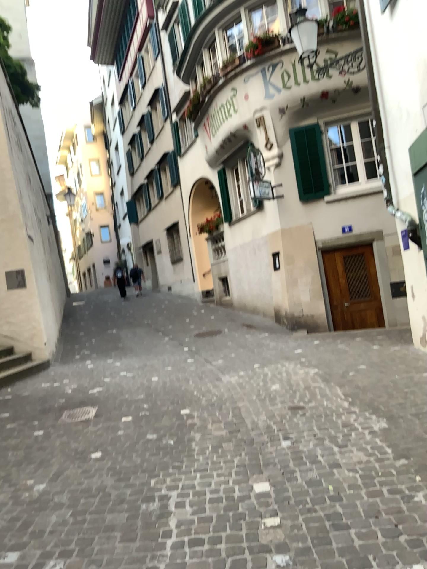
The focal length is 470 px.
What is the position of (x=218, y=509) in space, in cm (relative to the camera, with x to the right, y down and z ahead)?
(3, 130, 268)

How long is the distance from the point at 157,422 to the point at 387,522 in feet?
8.28

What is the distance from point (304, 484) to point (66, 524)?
54.7 inches

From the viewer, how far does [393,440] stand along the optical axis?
3309mm

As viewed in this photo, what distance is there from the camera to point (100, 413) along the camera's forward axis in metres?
4.91

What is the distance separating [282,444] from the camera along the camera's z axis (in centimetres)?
353

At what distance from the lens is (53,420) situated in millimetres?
4836

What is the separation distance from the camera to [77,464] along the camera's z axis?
355cm

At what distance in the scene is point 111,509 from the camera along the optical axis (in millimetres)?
2807

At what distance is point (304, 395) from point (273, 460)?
5.22ft

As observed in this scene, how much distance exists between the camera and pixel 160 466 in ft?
11.0

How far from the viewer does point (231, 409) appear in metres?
4.69

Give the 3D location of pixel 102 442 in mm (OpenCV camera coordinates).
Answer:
(-930, 1386, 4008)

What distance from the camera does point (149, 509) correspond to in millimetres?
2762

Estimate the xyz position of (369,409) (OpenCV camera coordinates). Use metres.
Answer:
(1.34, 1.11, 4.05)
